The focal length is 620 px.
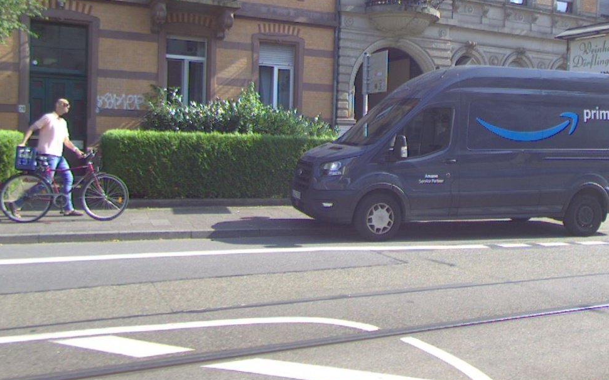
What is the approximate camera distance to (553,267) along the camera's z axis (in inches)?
282

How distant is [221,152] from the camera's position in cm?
1154

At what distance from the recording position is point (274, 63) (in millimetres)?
17863

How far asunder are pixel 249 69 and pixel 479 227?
9118 mm

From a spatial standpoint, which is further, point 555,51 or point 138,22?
point 555,51

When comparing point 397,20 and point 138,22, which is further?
point 397,20

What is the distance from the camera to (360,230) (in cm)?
911

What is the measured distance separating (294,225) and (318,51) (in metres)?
9.42

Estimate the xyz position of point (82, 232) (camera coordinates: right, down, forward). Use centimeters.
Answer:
(-303, 54, 884)

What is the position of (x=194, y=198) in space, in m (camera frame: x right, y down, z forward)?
(-1.97, 0.14, 11.54)

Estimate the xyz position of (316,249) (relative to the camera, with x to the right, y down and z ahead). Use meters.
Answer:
(0.17, 0.72, 7.98)

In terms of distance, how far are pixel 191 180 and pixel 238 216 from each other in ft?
5.05

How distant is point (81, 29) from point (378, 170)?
1234 cm

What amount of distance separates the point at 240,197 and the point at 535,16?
14616 millimetres

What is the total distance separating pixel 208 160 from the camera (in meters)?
11.5

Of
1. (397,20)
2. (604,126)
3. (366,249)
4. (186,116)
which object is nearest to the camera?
(366,249)

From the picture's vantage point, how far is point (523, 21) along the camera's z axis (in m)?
21.0

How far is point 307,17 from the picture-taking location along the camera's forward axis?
17704mm

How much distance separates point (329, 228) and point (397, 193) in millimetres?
1302

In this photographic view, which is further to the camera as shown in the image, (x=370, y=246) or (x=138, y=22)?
(x=138, y=22)

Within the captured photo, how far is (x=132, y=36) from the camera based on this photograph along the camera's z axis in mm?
16082

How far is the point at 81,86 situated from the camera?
627 inches

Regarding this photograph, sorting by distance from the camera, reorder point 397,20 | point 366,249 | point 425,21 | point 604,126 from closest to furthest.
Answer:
1. point 366,249
2. point 604,126
3. point 397,20
4. point 425,21
